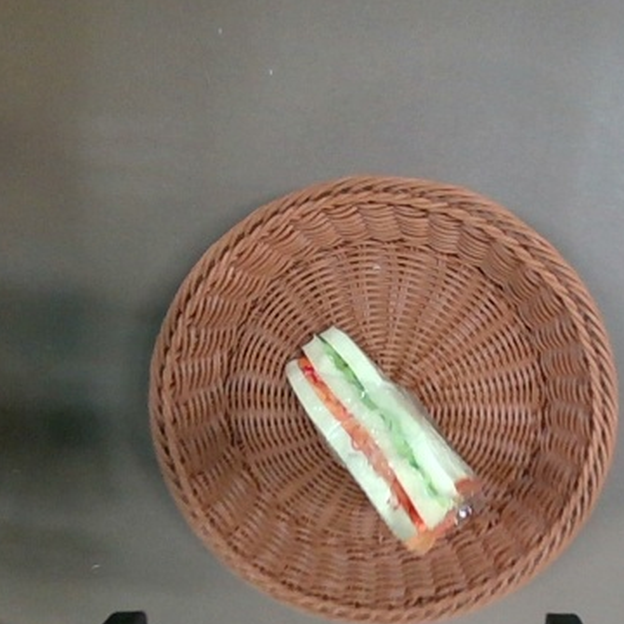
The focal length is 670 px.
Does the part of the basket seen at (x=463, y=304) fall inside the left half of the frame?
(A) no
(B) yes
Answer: (A)
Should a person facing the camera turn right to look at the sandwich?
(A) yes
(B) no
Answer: (B)
